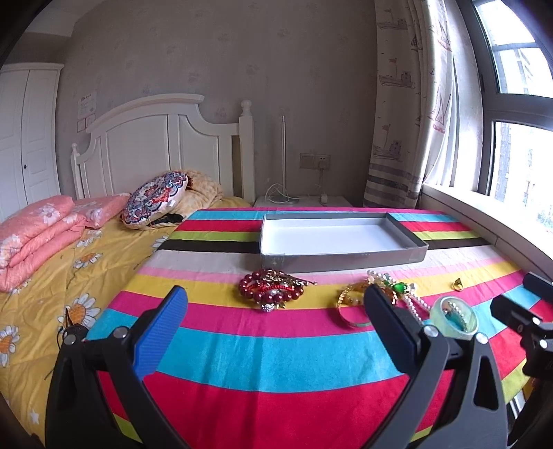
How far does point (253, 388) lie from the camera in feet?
0.49

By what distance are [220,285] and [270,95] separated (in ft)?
3.62

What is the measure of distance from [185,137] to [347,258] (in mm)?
1163

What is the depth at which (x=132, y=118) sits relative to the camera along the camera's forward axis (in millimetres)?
1015

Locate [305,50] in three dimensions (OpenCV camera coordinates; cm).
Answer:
(16.9, -102.3, 90.4)

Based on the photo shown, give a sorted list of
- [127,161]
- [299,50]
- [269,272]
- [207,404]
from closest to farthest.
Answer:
1. [207,404]
2. [269,272]
3. [299,50]
4. [127,161]

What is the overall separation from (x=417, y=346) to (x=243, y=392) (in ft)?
0.52

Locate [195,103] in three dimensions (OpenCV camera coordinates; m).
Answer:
(-0.460, -0.719, 1.016)

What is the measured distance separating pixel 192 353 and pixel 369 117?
4.352 ft

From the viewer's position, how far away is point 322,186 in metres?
1.23

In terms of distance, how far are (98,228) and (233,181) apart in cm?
84.9

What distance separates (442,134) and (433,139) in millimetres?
61

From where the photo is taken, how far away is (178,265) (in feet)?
1.09

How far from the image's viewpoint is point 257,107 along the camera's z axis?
105.5 cm

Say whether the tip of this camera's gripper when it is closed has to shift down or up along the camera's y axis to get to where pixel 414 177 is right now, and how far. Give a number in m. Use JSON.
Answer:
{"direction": "up", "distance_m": 0.227}

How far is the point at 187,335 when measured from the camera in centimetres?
20.4

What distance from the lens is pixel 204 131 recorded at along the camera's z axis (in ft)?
3.55

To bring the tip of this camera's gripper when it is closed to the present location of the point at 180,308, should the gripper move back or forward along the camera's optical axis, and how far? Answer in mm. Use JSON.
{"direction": "back", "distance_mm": 29}

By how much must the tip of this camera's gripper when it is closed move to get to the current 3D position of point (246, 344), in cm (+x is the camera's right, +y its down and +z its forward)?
(-3.0, 8.7, 6.8)

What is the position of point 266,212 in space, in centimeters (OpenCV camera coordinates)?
(-2.4, -4.0, 55.7)

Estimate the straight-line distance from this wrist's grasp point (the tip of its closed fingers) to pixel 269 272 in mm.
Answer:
166

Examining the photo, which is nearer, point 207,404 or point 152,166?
point 207,404

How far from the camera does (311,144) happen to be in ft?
3.72

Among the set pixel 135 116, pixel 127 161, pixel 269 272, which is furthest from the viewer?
pixel 127 161

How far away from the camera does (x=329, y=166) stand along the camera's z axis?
1.18 m

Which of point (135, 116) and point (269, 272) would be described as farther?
point (135, 116)

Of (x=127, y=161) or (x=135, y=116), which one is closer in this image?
(x=135, y=116)
